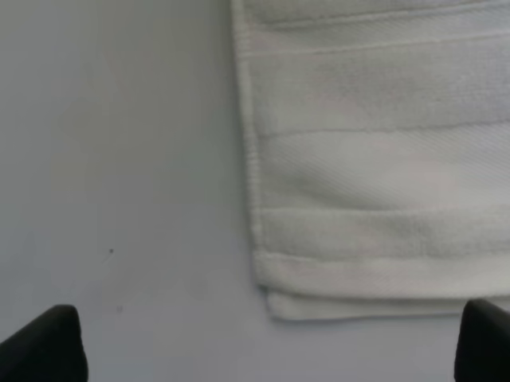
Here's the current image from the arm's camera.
Along its own axes, the gripper should go toward the cloth near 376,99 by 0.04 m to the right and 0.04 m up.
The camera is separated from the cloth near 376,99 by 0.18 m.
